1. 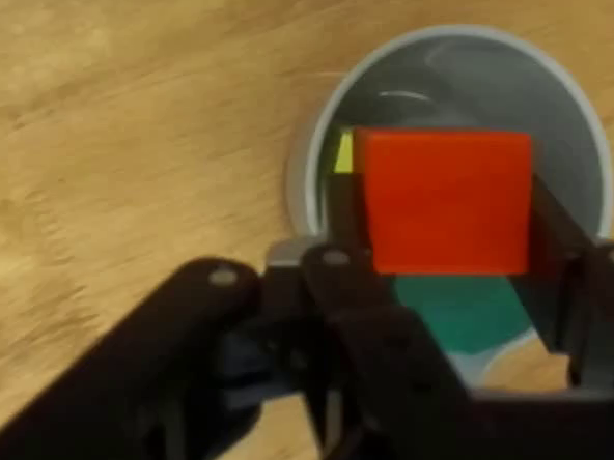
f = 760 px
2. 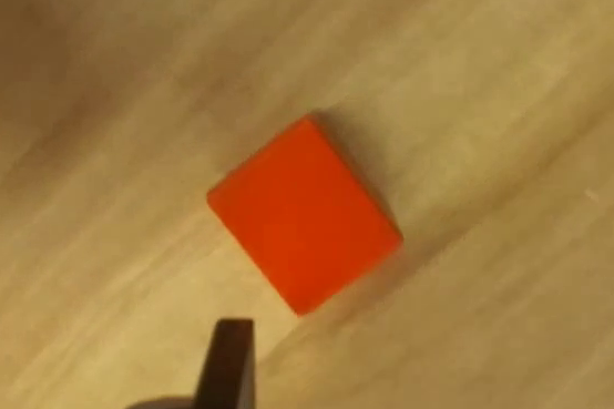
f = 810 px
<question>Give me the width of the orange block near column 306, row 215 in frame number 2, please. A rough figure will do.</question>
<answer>I'd estimate 3 centimeters.</answer>
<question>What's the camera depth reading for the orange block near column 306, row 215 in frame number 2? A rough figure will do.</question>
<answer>17 centimeters, roughly.</answer>
